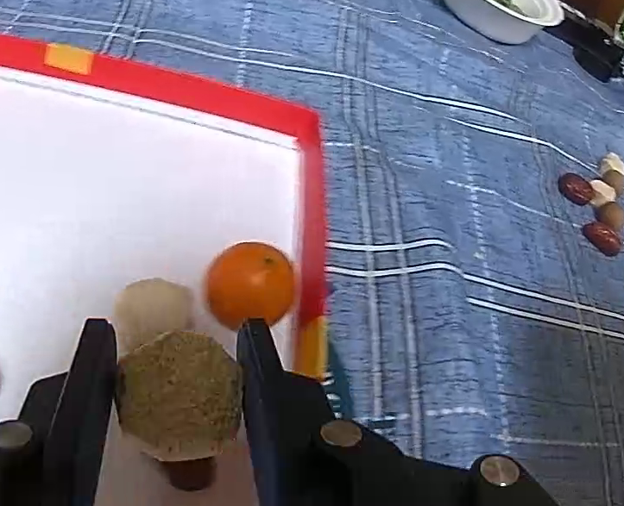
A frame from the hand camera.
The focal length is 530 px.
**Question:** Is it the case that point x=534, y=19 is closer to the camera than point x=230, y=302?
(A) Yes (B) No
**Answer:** B

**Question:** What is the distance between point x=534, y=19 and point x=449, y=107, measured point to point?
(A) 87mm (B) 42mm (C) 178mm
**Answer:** C

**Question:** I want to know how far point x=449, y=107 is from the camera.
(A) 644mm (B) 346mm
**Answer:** B

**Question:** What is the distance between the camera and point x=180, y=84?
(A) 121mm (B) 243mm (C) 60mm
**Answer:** B

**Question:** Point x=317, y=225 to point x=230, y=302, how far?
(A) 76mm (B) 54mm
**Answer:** B

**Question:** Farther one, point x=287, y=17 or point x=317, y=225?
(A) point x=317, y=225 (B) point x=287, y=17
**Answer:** B

